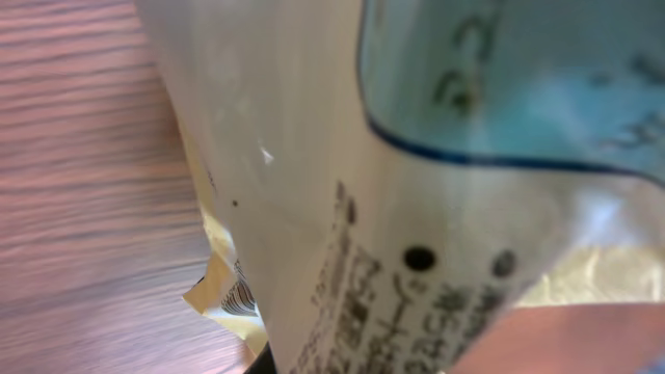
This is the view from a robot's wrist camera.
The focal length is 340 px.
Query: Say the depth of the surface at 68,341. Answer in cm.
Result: 21.1
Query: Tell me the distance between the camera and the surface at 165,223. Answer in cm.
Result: 22.0
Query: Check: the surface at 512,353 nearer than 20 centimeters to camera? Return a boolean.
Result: false
